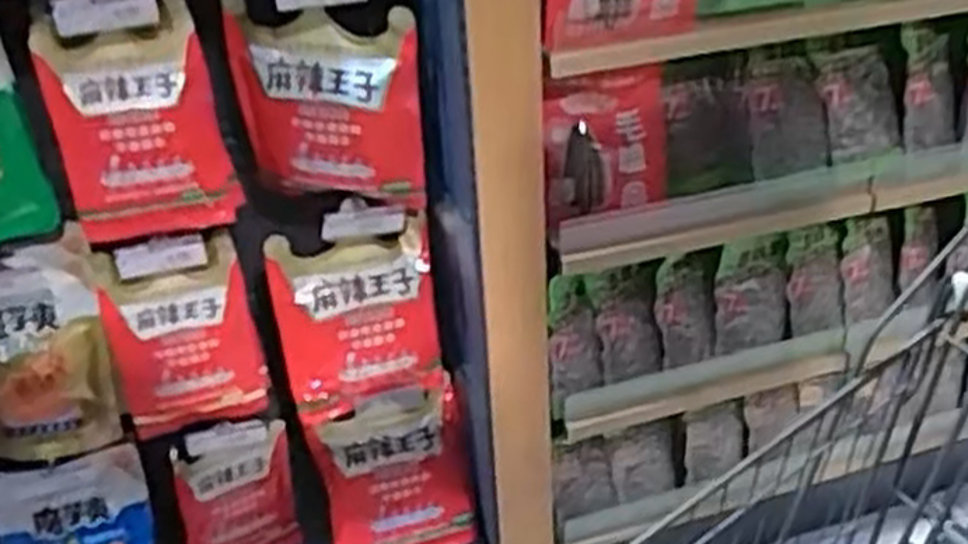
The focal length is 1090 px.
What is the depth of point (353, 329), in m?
1.50
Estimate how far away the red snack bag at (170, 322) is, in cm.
144.8
